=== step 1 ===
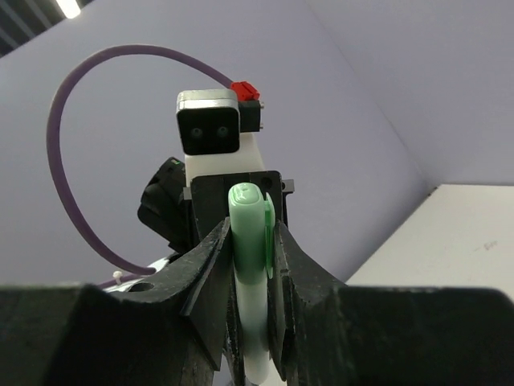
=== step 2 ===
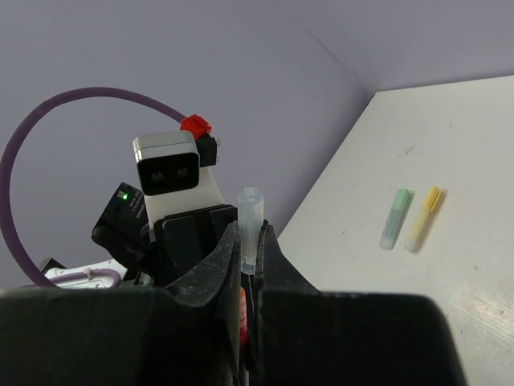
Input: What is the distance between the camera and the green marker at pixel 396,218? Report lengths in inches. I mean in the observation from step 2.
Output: ~22.5 inches.
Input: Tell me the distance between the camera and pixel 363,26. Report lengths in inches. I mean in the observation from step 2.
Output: ~27.1 inches.
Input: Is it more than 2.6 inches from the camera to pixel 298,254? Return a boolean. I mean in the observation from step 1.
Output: True
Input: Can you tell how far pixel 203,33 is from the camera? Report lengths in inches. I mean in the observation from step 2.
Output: ~29.8 inches.
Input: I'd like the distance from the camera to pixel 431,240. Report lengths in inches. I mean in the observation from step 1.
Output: ~27.8 inches.
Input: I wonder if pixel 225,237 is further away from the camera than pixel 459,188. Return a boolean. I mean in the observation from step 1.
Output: False
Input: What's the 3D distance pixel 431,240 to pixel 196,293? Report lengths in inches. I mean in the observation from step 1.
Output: ~29.4 inches.
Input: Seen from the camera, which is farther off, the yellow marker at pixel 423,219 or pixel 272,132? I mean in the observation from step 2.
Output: Pixel 272,132.
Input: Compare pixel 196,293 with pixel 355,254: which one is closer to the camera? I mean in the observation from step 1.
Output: Pixel 196,293.
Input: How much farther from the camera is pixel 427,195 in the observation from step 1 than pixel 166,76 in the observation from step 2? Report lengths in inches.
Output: 6.5 inches.
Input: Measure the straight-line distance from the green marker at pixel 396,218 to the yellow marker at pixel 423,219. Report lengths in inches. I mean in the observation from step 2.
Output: ~2.1 inches.
